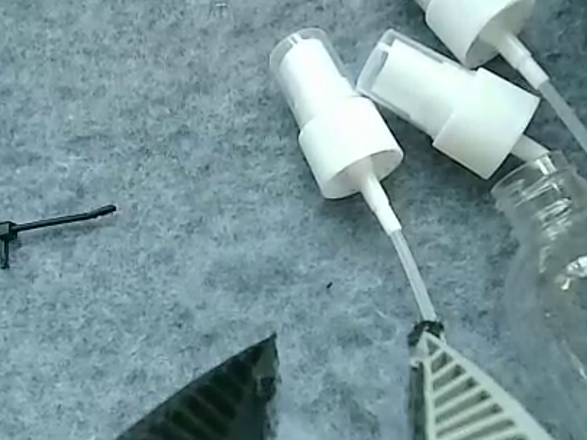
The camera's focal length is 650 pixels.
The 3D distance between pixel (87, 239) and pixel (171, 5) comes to 0.075 meters.
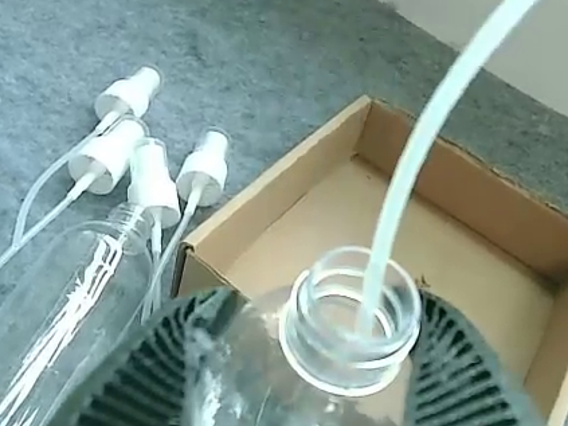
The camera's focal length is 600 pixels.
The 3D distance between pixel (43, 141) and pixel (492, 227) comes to 0.238 meters.
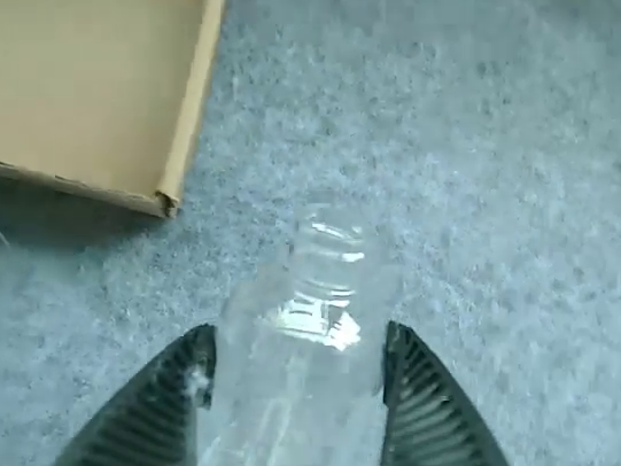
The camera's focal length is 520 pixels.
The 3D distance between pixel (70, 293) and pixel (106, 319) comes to 0.016 meters.
